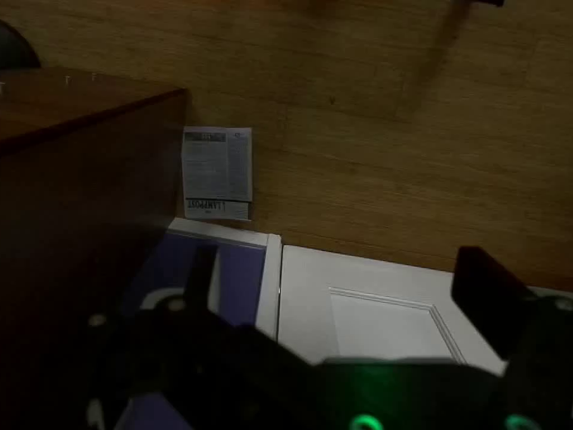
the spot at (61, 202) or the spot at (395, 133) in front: The spot at (61, 202).
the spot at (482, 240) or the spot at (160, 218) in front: The spot at (160, 218).
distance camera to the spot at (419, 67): 1.2 meters.
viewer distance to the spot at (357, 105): 1.2 meters.
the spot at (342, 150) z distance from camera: 1.3 meters.
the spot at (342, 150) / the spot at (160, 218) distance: 0.6 meters.
